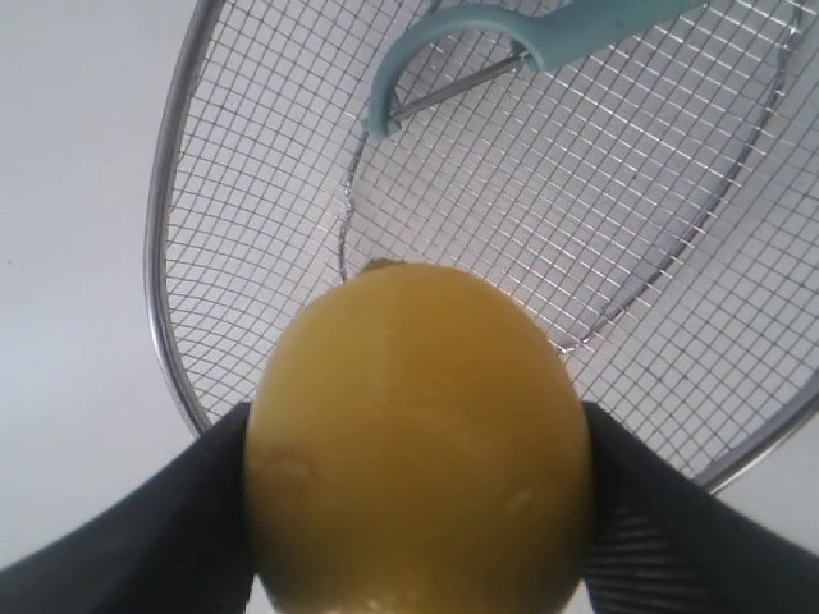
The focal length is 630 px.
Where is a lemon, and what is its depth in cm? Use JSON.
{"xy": [419, 453], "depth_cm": 8.3}
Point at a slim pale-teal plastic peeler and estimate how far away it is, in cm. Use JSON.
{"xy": [567, 35], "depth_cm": 20.7}
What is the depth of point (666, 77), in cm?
22.1
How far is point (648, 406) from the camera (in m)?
0.25
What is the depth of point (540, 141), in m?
0.23
